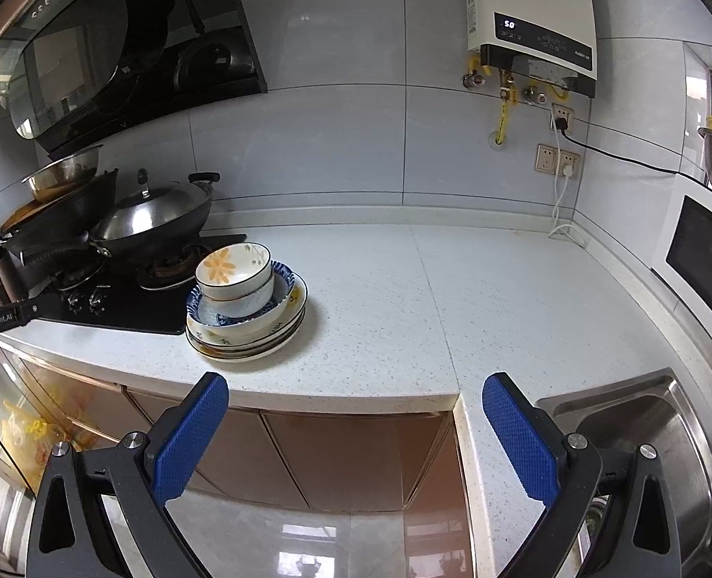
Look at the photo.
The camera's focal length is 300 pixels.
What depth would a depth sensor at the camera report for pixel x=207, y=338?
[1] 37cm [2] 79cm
[1] 37cm

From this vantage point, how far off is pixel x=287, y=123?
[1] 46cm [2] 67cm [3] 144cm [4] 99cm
[2] 67cm

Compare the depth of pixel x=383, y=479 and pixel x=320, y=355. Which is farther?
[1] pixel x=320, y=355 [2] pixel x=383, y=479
[2] pixel x=383, y=479

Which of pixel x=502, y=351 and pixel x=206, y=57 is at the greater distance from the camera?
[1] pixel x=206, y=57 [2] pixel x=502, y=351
[1] pixel x=206, y=57

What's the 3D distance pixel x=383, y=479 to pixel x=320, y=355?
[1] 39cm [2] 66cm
[1] 39cm

